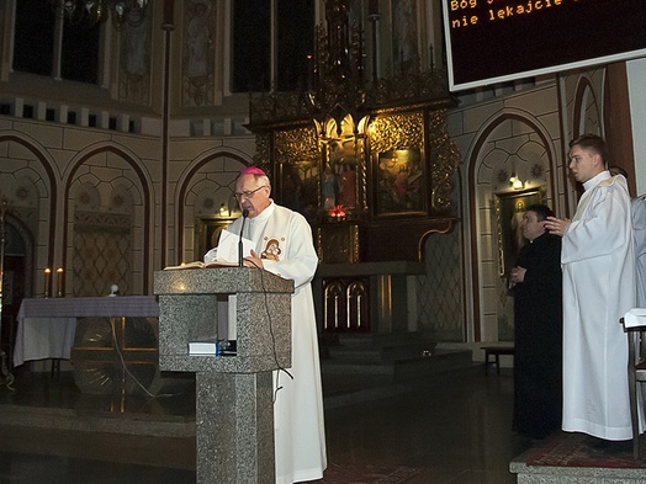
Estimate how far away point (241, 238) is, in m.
3.900
